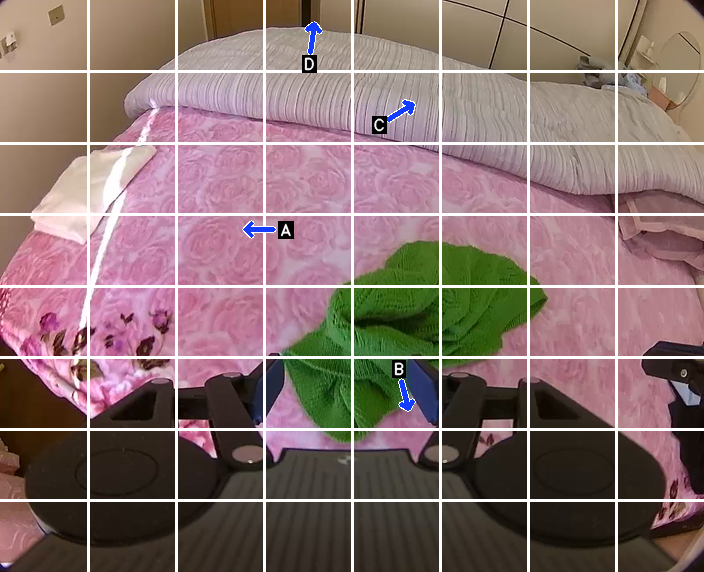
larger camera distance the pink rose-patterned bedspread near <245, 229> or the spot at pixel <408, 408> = the pink rose-patterned bedspread near <245, 229>
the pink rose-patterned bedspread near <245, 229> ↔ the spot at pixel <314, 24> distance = 73.8 inches
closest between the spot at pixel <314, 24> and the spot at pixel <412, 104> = the spot at pixel <412, 104>
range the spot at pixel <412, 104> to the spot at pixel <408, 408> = 26.9 inches
